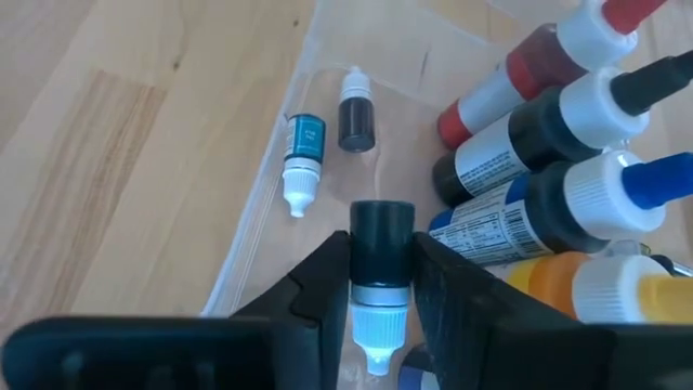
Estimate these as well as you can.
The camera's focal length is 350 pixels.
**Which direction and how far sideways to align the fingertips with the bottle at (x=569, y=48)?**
Right by 7.6 centimetres

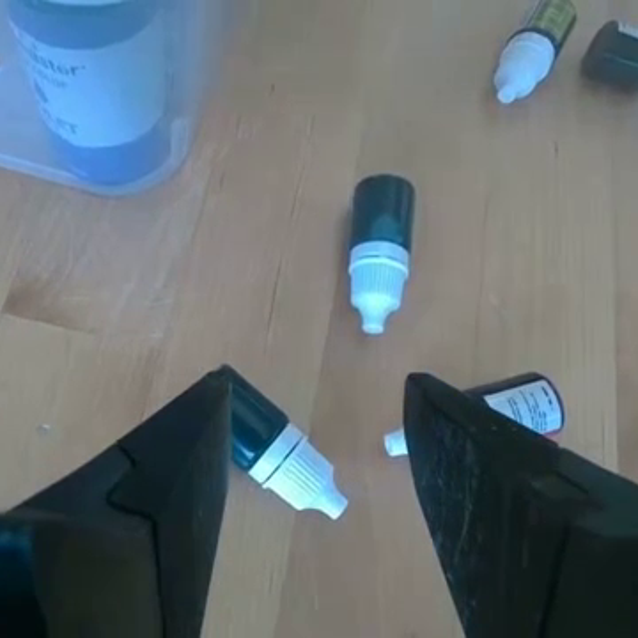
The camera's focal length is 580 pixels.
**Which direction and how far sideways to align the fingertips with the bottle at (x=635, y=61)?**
Right by 12.8 centimetres

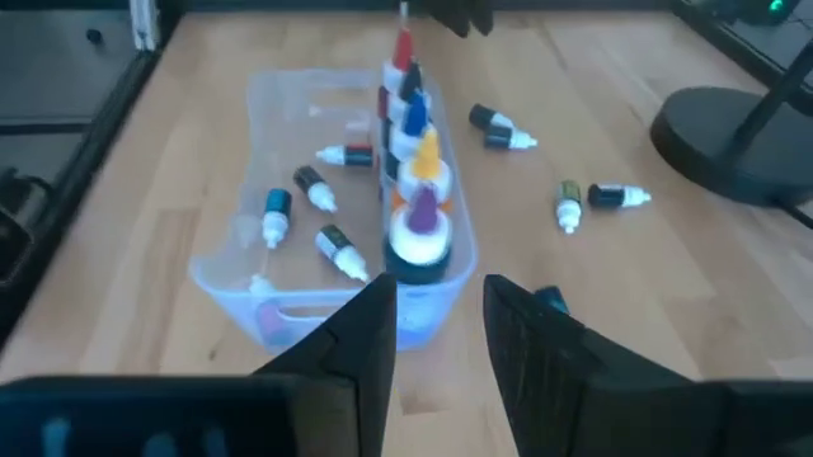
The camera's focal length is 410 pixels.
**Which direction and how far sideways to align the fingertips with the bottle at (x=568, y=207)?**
Right by 11.7 centimetres

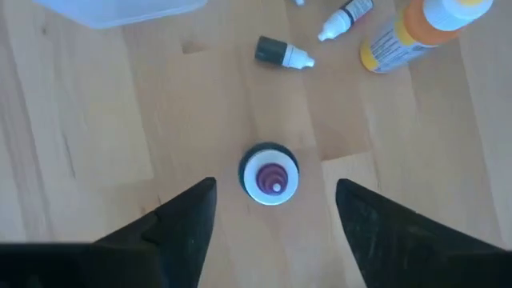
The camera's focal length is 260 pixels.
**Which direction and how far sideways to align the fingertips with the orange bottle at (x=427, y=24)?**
Right by 8.4 centimetres

